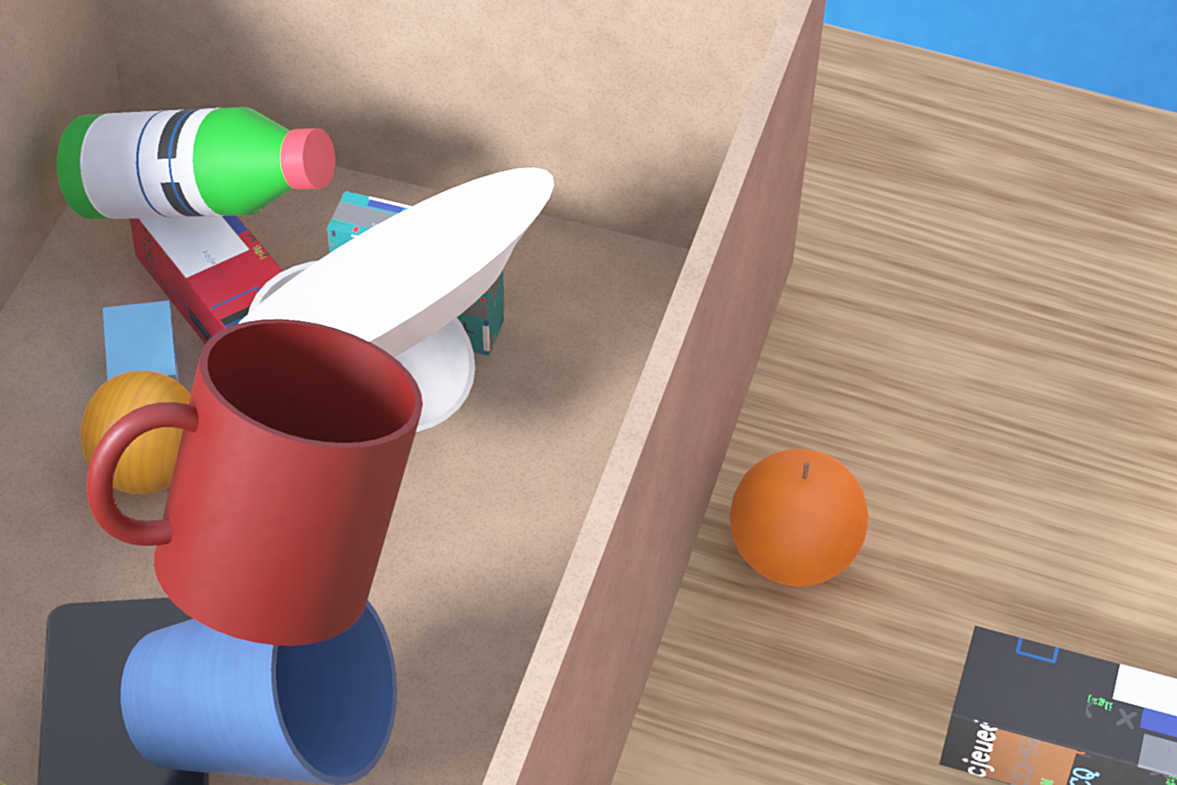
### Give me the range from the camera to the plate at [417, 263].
1.21 metres

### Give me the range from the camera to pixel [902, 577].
1.23 metres

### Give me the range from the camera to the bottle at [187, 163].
1.26 metres

